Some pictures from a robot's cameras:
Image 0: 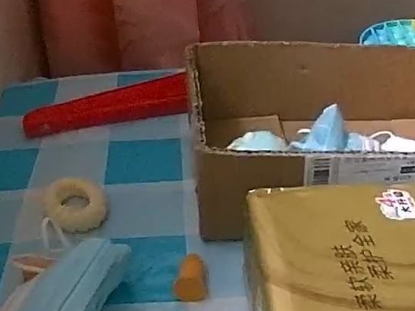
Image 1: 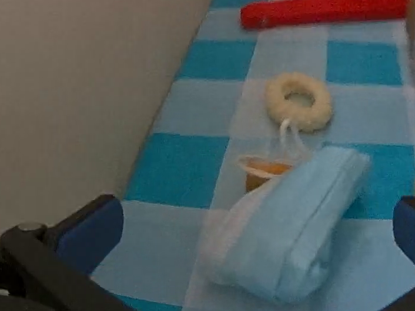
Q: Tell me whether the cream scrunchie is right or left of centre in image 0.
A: Left.
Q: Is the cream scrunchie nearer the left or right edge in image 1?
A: Right.
